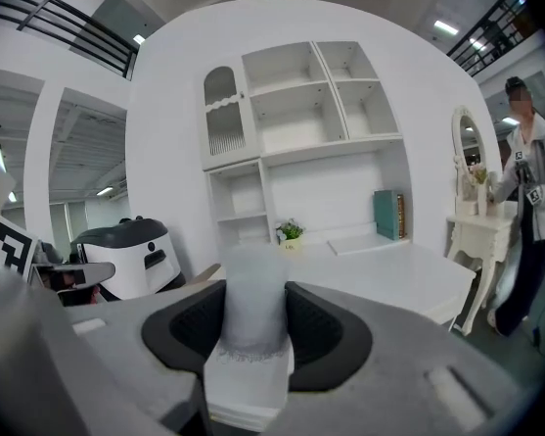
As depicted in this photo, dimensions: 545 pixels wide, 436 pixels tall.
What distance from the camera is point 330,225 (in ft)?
2.851

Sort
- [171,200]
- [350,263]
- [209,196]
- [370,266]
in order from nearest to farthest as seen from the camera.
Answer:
[370,266]
[350,263]
[209,196]
[171,200]

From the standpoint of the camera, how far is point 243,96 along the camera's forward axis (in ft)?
1.842

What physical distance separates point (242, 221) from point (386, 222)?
0.843 metres

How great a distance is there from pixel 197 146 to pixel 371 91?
1.127 meters

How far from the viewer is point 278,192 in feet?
2.873

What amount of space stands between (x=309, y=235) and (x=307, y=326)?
0.821 m

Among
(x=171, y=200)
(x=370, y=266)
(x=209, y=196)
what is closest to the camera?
(x=370, y=266)

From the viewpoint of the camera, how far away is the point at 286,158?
696 mm

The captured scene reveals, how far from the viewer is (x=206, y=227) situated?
3.186ft

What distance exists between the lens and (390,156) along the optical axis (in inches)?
25.26

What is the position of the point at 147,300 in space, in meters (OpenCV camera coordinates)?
(-0.067, 0.046, 0.059)

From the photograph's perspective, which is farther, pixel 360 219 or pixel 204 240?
pixel 204 240

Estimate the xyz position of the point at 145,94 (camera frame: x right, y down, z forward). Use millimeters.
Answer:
(-1227, -1207, 864)

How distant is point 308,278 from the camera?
0.528 meters

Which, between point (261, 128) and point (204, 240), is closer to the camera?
point (261, 128)

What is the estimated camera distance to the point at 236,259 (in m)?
0.104

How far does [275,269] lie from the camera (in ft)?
0.343

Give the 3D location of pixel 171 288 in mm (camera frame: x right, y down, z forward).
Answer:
(-606, 441, 744)

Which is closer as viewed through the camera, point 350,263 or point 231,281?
point 231,281

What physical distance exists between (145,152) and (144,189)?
1.098 ft

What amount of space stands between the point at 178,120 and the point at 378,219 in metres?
1.540

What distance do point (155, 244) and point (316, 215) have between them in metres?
0.958
